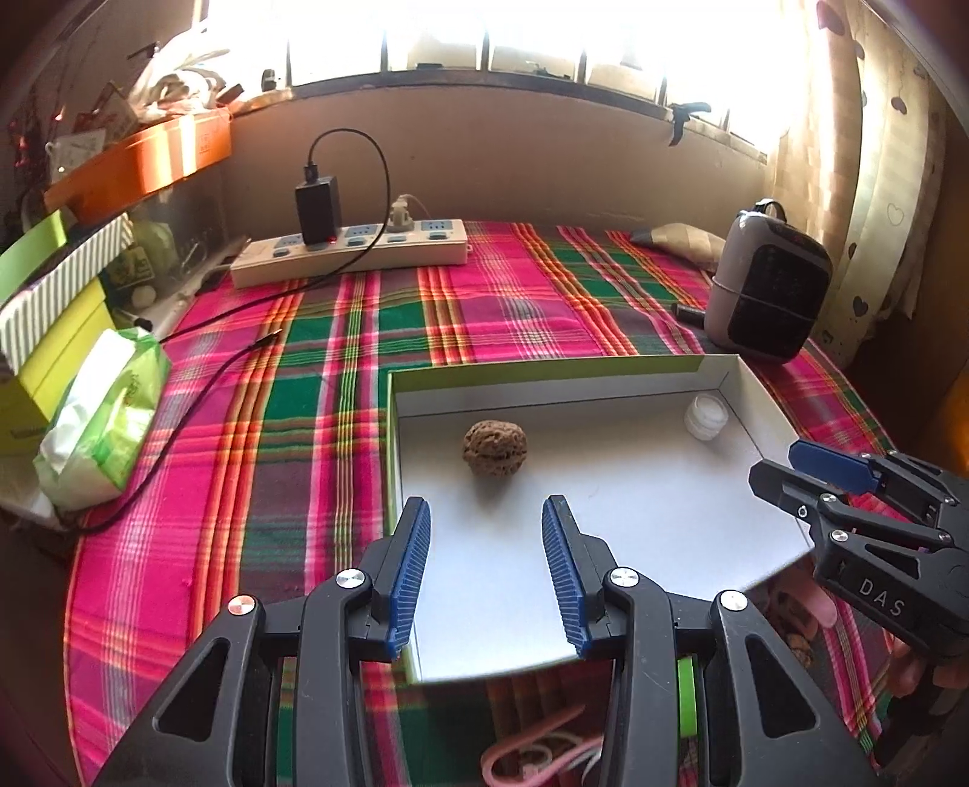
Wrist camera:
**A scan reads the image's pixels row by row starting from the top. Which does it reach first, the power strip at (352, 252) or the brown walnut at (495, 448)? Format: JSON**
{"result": "the power strip"}

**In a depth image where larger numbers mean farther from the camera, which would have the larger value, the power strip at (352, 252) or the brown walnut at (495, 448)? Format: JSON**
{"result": "the power strip"}

